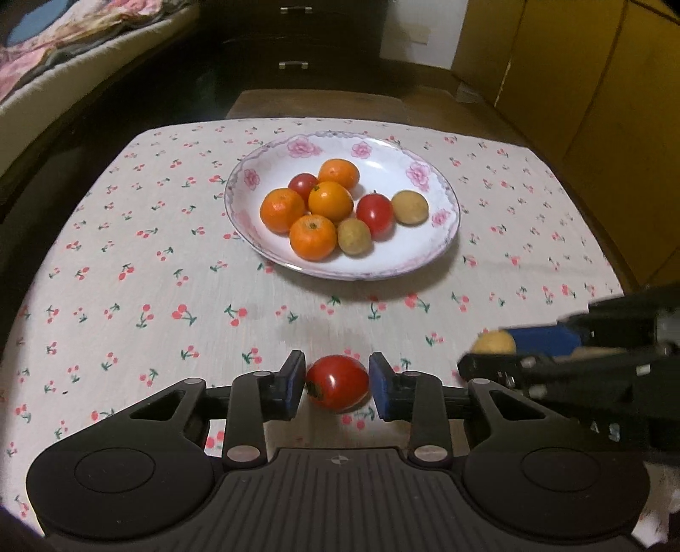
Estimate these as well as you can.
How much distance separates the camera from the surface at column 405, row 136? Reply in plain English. The image puts the surface at column 405, row 136 at a depth of 35.6 cm.
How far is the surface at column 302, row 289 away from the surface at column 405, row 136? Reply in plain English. Taking depth into account, the surface at column 302, row 289 and the surface at column 405, row 136 are 25.7 cm apart.
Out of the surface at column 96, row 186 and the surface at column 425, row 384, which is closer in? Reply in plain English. The nearer to the camera, of the surface at column 96, row 186 and the surface at column 425, row 384, is the surface at column 425, row 384.
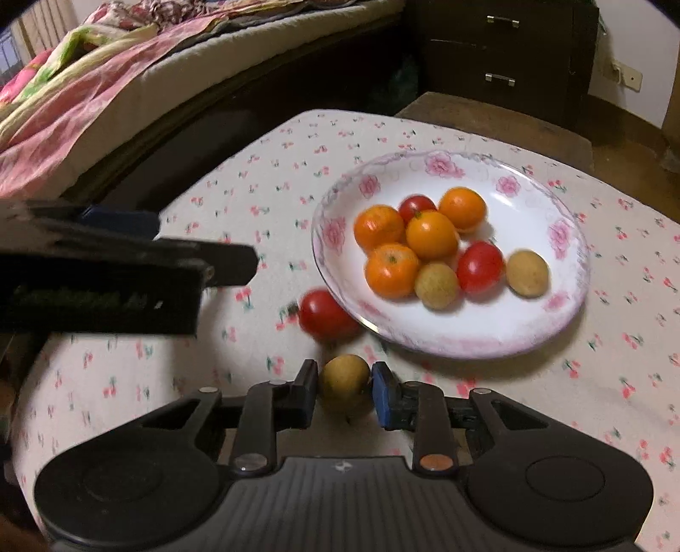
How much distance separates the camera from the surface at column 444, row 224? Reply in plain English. The image puts the surface at column 444, row 224 at a depth of 18.3 cm.
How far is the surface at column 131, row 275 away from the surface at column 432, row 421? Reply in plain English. Taking depth into account, the surface at column 131, row 275 and the surface at column 432, row 421 are 9.0 cm apart.
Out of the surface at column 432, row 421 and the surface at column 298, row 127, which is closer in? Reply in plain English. The nearer to the camera, of the surface at column 432, row 421 and the surface at column 298, row 127, is the surface at column 432, row 421.
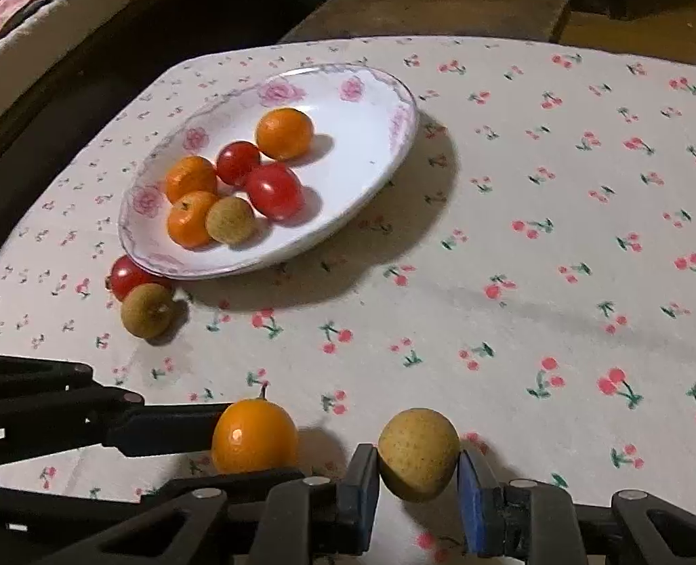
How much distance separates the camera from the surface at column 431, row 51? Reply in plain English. The image puts the surface at column 431, row 51 at a depth of 35.3 cm.
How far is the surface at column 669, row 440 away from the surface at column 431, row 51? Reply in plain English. Taking depth into account, the surface at column 669, row 440 and the surface at column 431, row 51 are 31.4 cm apart.
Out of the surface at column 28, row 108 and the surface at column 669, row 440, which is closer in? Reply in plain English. The nearer to the camera, of the surface at column 28, row 108 and the surface at column 669, row 440, is the surface at column 669, row 440.
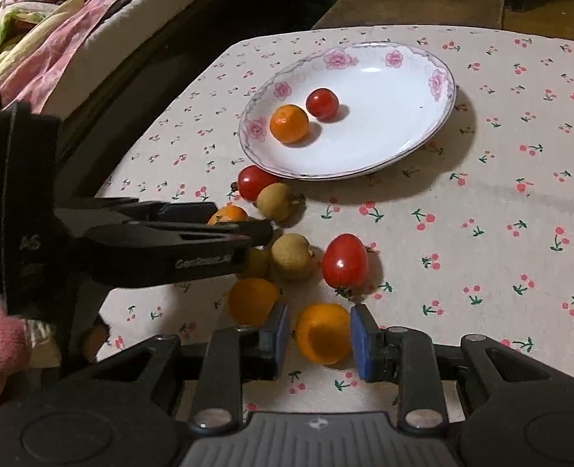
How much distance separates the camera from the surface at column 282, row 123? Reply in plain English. The image puts the surface at column 282, row 123 at a depth of 29.4 cm.
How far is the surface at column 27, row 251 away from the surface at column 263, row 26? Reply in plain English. Taking depth into account, the surface at column 27, row 251 and the surface at column 263, row 26 are 71.2 cm apart.
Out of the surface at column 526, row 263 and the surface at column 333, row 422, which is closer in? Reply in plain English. The nearer to the camera, of the surface at column 526, row 263 and the surface at column 333, row 422, is the surface at column 333, row 422.
